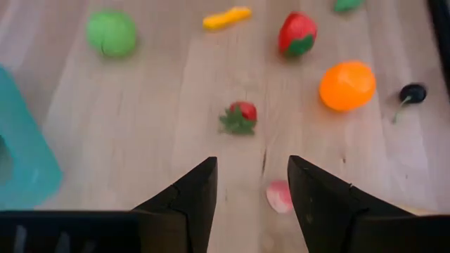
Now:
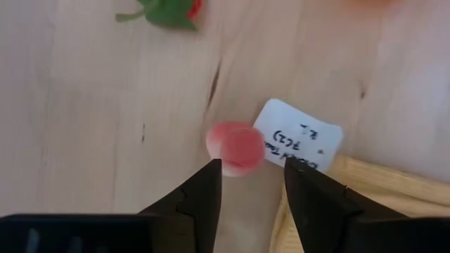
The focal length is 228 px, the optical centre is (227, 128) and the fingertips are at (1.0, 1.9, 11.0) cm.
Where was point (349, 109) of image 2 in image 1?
[340, 169]
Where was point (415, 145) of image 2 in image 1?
[380, 185]
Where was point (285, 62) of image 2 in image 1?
[300, 146]
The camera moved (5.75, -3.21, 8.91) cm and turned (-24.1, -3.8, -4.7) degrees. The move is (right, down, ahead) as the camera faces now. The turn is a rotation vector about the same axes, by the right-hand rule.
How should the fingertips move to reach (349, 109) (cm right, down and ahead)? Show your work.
In image 1: (340, 169)
Lens distortion: small
Corrected for the turn = (340, 169) rotated by (24.1, 3.8, 4.7) degrees = (360, 82)
Parallax in y = 82 - 109 = -27 px
Pixels from centre = 82 - 128 = -46 px
Depth = (focal length * move down - pixels from centre * move ahead) / parallax = (228 * (-3.21) - (-46) * 8.91) / (-27) = (-731.88 - (-409.86)) / (-27) = -322.02 / (-27) = 11.9 cm
Right of the camera = (x - centre x) * depth / focal length = (349 - 227) * 11.9 / 228 = 6.4 cm
Down from the camera = (y - centre y) * depth / focal length = (109 - 128) * 11.9 / 228 = -1.0 cm
From the fingertips = (right, down, depth) - fingertips = (6.4, -1.0, 11.9) - (1.0, 1.9, 11.0) = (5.4, -2.9, 0.9) cm
Would closing now pinch that exact spot? no
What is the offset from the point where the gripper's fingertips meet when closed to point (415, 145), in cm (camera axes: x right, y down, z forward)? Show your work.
In image 1: (380, 185)
Lens distortion: small
Corrected for the turn = (380, 185) rotated by (24.1, 3.8, 4.7) degrees = (397, 101)
Parallax in y = 101 - 145 = -44 px
Pixels from centre = 101 - 128 = -27 px
Depth = (focal length * move down - pixels from centre * move ahead) / parallax = (228 * (-3.21) - (-27) * 8.91) / (-44) = (-731.88 - (-240.57)) / (-44) = -491.31 / (-44) = 11.2 cm
Right of the camera ~ 9.4 cm
Down from the camera ~ 0.8 cm
From the fingertips = (right, down, depth) - fingertips = (9.4, 0.8, 11.2) - (1.0, 1.9, 11.0) = (8.4, -1.1, 0.2) cm
Would closing now pinch that exact spot? no
